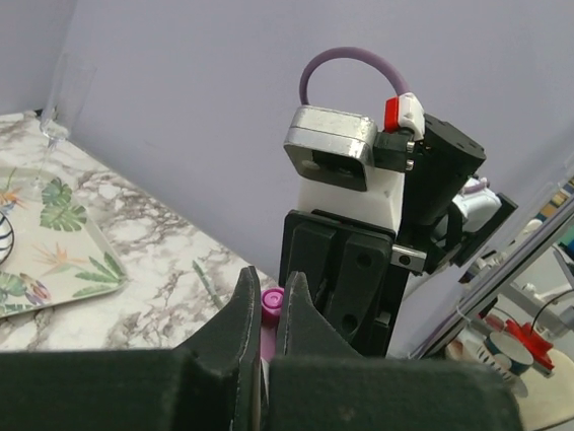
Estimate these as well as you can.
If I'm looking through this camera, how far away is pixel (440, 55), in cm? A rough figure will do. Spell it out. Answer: seventy-five centimetres
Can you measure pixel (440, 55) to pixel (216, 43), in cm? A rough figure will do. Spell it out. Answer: forty-four centimetres
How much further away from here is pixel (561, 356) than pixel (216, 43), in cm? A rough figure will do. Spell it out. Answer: seventy-five centimetres
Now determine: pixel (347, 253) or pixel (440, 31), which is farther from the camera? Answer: pixel (440, 31)
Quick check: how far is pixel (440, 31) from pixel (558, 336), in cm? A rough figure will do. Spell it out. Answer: sixty-five centimetres
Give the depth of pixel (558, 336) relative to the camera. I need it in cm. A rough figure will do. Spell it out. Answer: seventy-nine centimetres
